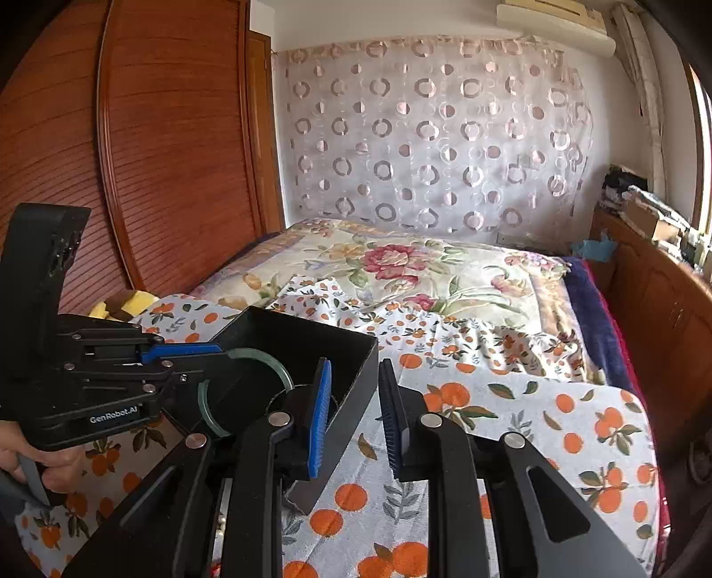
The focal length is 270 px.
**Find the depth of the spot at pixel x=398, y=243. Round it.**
121 cm.

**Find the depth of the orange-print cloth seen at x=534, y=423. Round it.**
17 cm.

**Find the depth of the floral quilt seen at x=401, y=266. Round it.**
102 cm.

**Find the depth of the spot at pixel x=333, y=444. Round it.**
15 cm.

